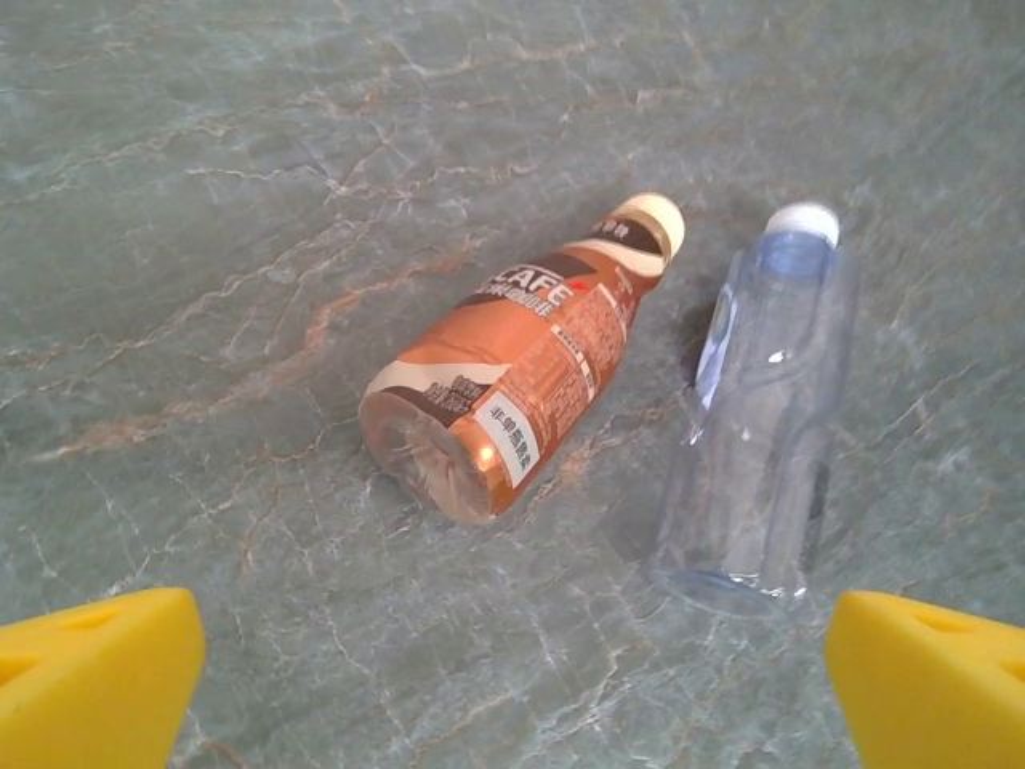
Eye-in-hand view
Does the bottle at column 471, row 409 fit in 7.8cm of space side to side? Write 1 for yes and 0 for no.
1
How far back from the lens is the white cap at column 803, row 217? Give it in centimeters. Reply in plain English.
It's roughly 28.0cm from the lens.
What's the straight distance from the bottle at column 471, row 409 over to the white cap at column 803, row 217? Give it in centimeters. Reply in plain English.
That's roughly 19.3cm.
